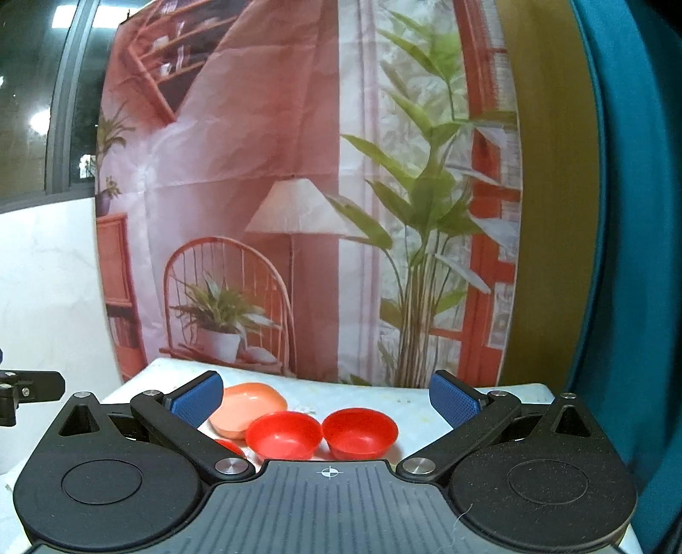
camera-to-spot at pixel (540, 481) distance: 0.04 m
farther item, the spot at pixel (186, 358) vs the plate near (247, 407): the spot at pixel (186, 358)
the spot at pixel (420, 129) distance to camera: 0.58 m
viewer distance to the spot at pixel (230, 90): 0.65 m
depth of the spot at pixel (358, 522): 0.04 m
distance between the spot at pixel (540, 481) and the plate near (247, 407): 0.58 m
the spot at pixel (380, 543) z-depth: 0.04 m
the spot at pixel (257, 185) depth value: 0.70 m
